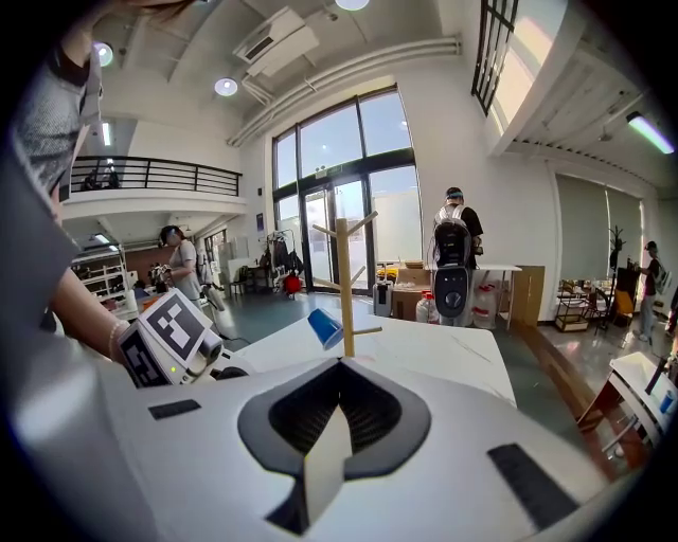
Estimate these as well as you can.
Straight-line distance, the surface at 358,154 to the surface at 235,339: 3.83 m.
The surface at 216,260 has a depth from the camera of 4.65 m.
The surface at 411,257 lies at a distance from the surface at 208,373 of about 2.95 m.
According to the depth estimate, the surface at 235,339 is 1.88 m from the camera.
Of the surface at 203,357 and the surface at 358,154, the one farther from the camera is the surface at 358,154.
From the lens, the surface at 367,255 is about 3.03 m away.
